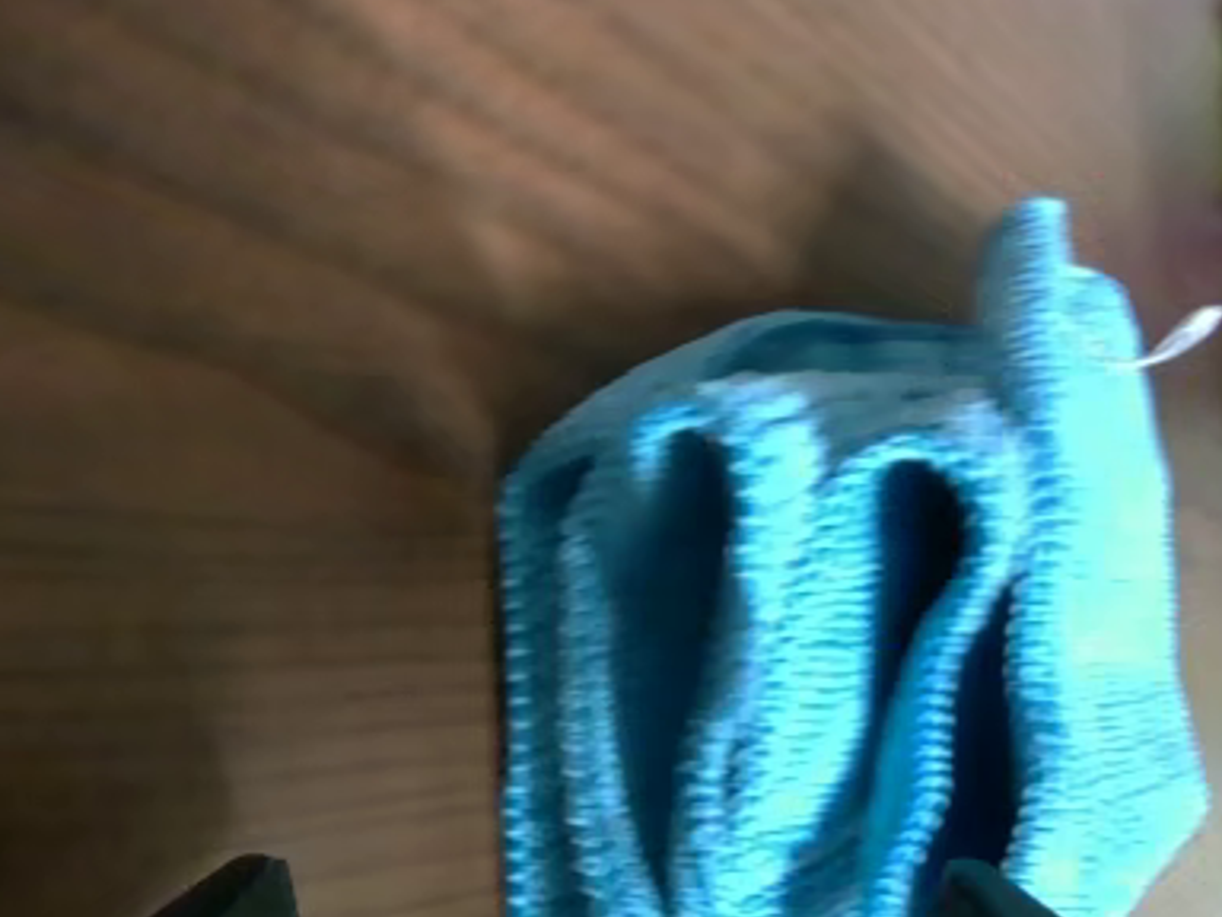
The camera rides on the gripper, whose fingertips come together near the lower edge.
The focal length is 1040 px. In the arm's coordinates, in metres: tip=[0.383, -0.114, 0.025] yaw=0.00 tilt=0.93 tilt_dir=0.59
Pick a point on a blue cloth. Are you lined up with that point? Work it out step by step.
Blue cloth: pixel (832, 514)
Spot straight below the gripper: (364, 835)
Gap right in the picture ≈ 0.034 m
Gap up in the picture ≈ 0.037 m
Picture right, in the arm's axes = (cos(yaw), sin(yaw)) = (cos(0.00), sin(0.00)) = (1.000, 0.000)
Picture up, in the arm's axes = (-sin(yaw), cos(yaw)) = (0.000, 1.000)
Move = gap right × picture right + gap up × picture up = 0.034 × (1.000, 0.000) + 0.037 × (0.000, 1.000) = (0.034, 0.037) m
New position = tip + move = (0.383, -0.114) + (0.034, 0.037) = (0.417, -0.077) m
Length of the move = √(0.034² + 0.037²) = 0.050 m
Lined up (within 0.02 m)? 0.050 ≥ 0.02, so no
